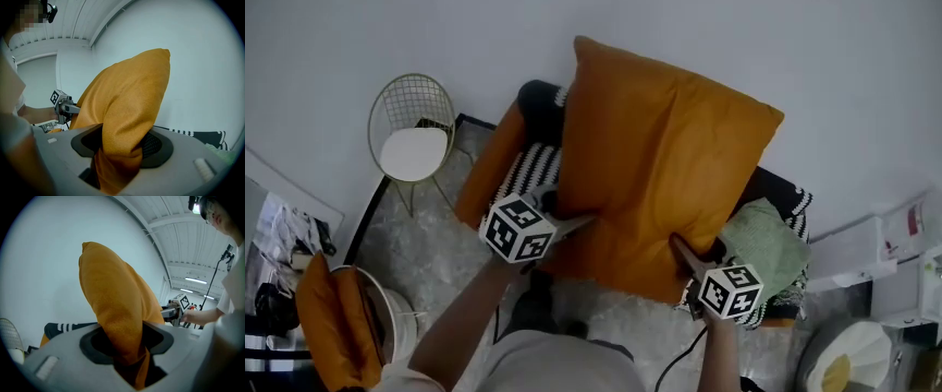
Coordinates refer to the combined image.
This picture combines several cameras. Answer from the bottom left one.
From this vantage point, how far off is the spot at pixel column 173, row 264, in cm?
About 201.4 cm.
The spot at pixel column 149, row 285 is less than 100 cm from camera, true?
No.
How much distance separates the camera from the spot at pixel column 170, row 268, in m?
About 2.624 m.
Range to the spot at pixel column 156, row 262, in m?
About 1.825 m.
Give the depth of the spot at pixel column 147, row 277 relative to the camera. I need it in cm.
About 157.7 cm.
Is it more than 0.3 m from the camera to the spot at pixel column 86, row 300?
Yes.
